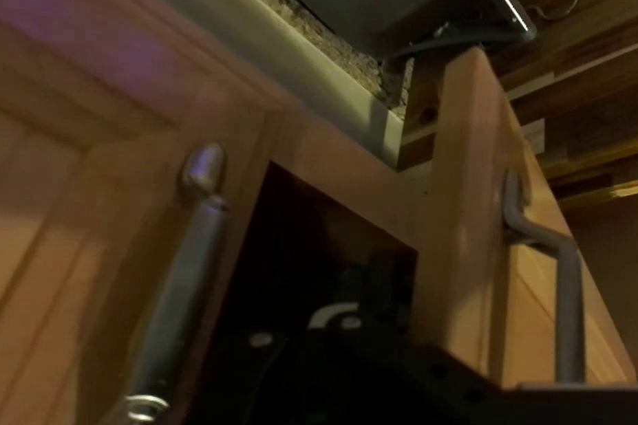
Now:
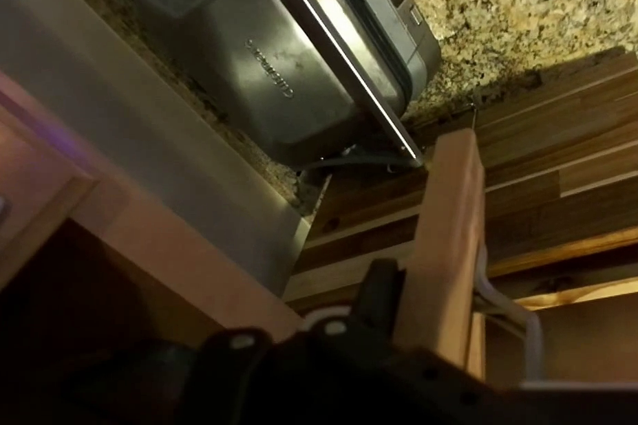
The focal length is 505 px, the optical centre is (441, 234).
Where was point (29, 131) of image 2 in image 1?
[217, 64]
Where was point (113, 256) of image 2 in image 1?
[305, 190]
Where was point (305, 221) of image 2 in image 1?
[394, 114]
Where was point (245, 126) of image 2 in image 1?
[328, 16]
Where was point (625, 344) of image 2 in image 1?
out of view
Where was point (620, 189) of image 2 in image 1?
out of view
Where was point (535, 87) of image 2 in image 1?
out of view
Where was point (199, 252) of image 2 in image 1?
[376, 173]
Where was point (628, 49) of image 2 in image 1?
out of view
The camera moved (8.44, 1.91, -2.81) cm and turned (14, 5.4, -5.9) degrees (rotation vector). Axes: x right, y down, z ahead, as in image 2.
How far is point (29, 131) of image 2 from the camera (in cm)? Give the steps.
Same point in image 1: (217, 64)
Lens distortion: small
Without the rotation = (217, 64) rotated by (-14, -5.4, 5.9) degrees = (185, 165)
Disparity in x = 185 - 29 = 156 px
Pixels from centre = 185 - 441 = -256 px
Depth = (focal length * move right - pixels from centre * move ahead) / disparity = (505 * 8.44 - (-256) * (-2.81)) / 156 = (4262.2 - 719.36) / 156 = 3542.84 / 156 = 22.7 cm
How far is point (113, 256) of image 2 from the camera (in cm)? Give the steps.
Same point in image 1: (305, 190)
Lens distortion: small
Without the rotation = (305, 190) rotated by (-14, -5.4, 5.9) degrees = (250, 298)
Disparity in x = 250 - 113 = 137 px
Pixels from centre = 250 - 441 = -191 px
Depth = (focal length * move right - pixels from centre * move ahead) / disparity = (505 * 8.44 - (-191) * (-2.81)) / 137 = (4262.2 - 536.71) / 137 = 3725.49 / 137 = 27.2 cm
